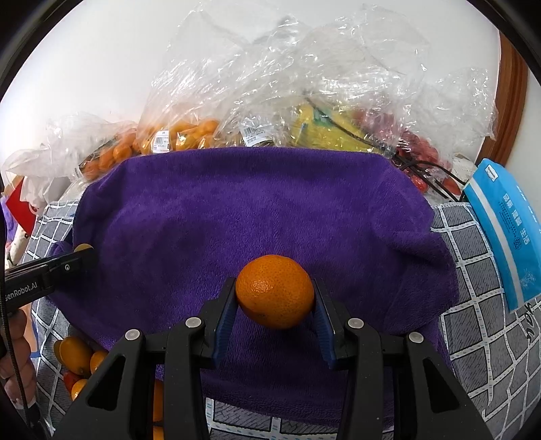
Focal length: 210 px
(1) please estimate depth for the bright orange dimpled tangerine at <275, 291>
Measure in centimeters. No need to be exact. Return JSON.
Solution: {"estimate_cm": 9}
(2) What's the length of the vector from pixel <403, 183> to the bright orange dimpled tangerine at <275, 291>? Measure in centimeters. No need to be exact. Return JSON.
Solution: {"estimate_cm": 15}
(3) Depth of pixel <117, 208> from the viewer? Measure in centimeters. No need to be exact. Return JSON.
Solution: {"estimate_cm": 21}
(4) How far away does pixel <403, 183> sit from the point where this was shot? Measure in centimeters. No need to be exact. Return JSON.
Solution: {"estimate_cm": 16}
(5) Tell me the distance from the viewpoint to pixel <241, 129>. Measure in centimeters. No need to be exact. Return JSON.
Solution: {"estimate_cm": 23}
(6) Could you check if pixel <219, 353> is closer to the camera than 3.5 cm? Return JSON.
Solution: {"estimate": false}
